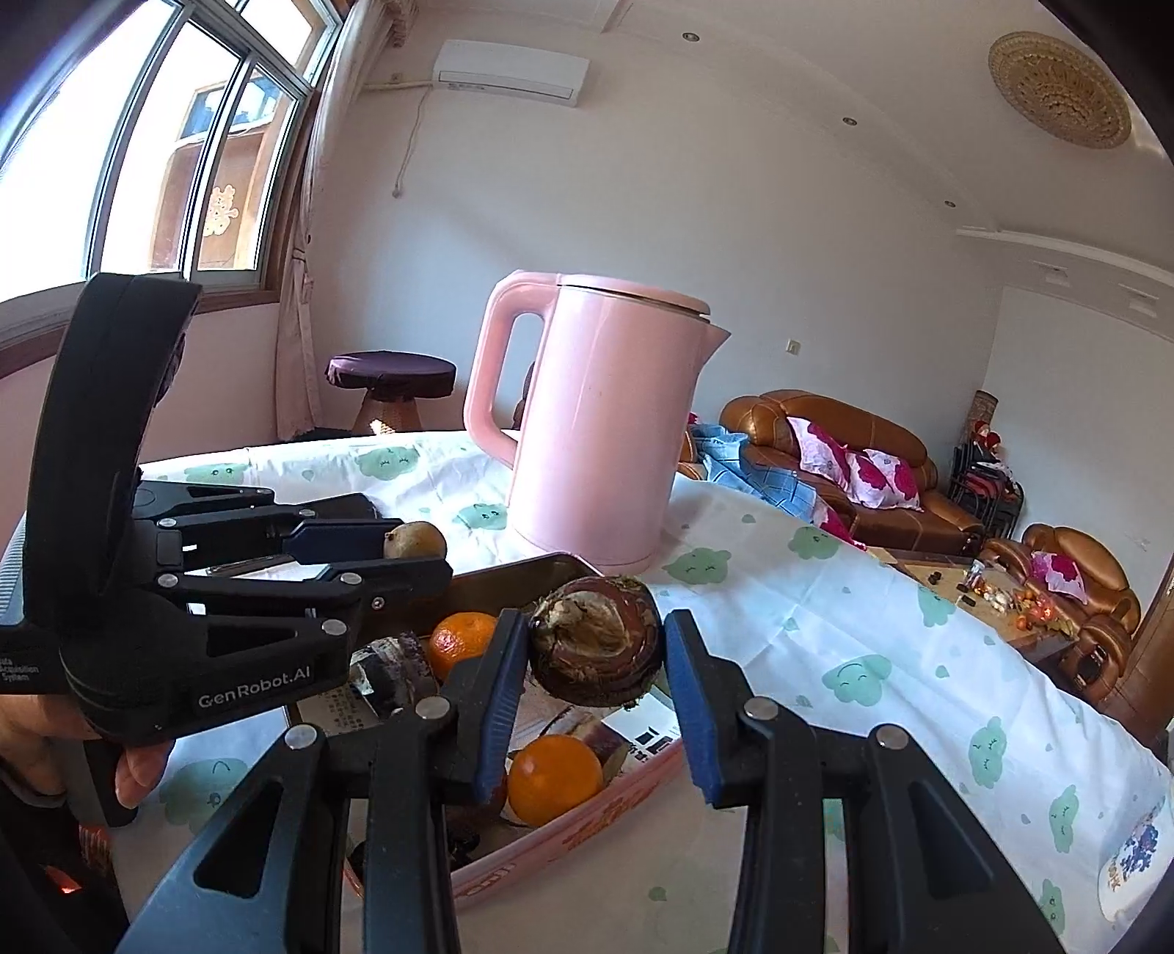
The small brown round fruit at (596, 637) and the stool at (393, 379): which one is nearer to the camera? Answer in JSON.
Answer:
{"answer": "small brown round fruit"}
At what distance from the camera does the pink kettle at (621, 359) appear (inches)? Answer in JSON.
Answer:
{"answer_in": 11.8}
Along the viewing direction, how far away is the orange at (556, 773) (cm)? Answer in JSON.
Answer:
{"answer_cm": 14.2}
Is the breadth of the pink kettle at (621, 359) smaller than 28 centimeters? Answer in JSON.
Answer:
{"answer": true}
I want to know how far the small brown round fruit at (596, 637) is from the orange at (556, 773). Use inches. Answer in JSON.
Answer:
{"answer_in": 3.0}
